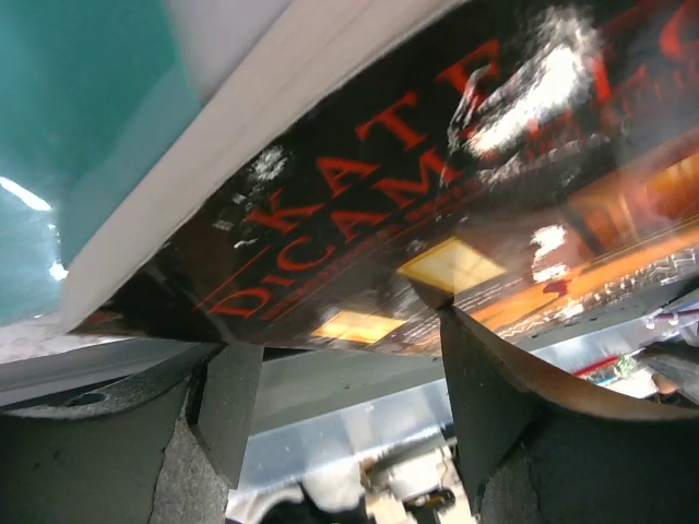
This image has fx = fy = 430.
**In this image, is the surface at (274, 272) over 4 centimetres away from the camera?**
yes

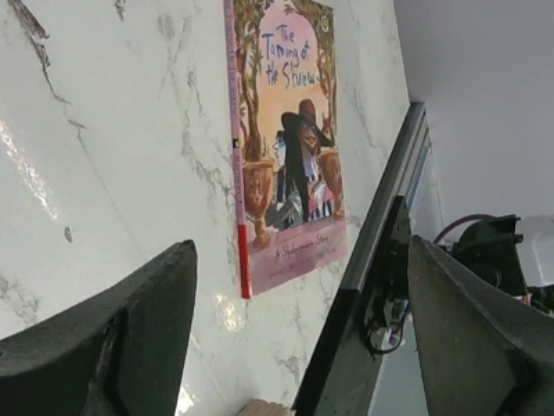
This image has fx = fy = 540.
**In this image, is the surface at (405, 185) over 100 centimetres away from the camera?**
no

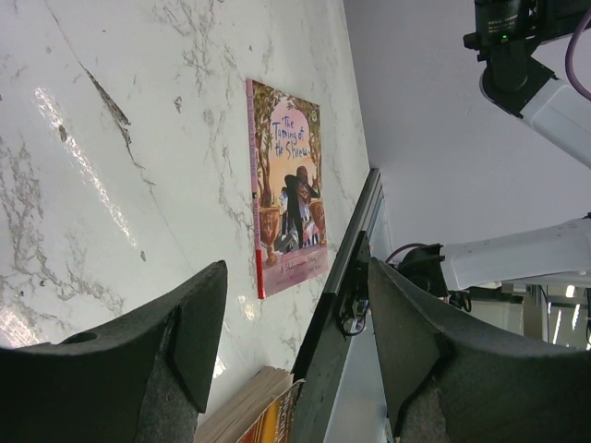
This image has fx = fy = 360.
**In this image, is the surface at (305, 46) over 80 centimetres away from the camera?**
no

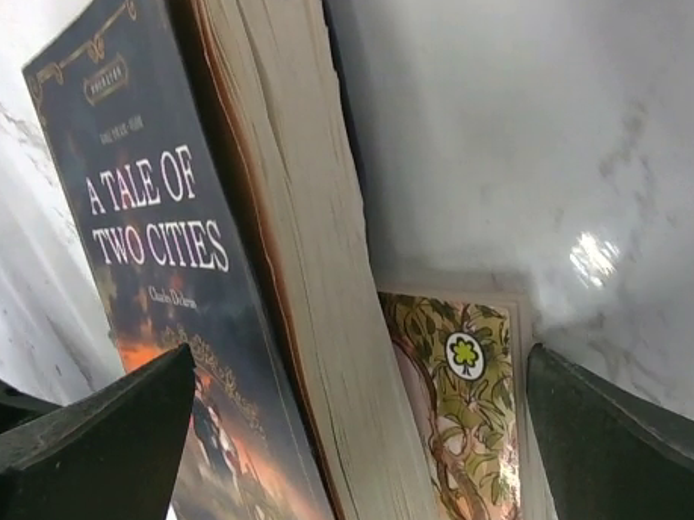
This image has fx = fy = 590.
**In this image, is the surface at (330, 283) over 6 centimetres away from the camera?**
yes

